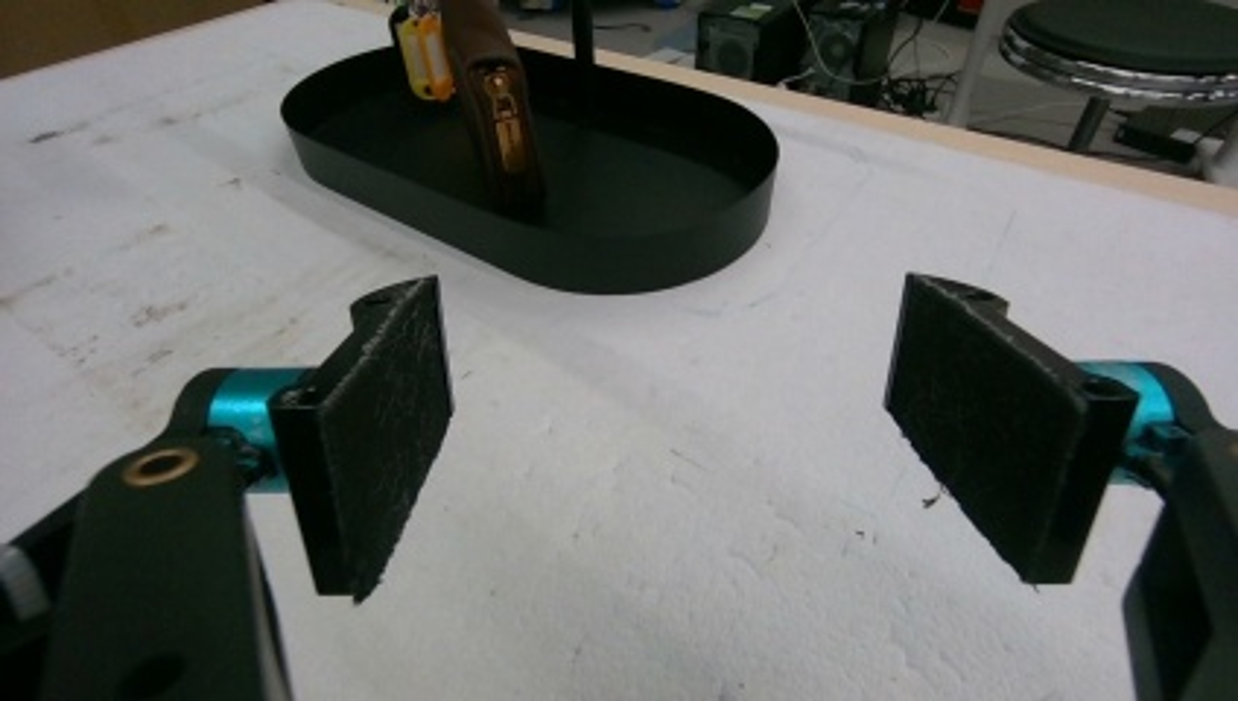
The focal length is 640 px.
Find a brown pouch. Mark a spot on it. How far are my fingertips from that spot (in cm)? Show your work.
Where the fingertips would meet: pixel (668, 386), depth ~ 11.2 cm
Brown pouch: pixel (491, 86), depth ~ 25.5 cm
Ahead = object depth - fingertip depth = 25.5 - 11.2 = 14.3 cm
Right of the fingertips ~ -6.0 cm
Down from the fingertips ~ -11.3 cm
Total distance = sqrt(ahead**2 + right**2 + down**2) = sqrt(14.3**2 + (-6.0)**2 + (-11.3)**2) = 19.2 cm
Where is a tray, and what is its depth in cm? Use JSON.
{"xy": [658, 153], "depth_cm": 35.7}
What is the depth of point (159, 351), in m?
0.25
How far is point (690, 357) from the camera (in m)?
0.24
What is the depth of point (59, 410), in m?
0.23
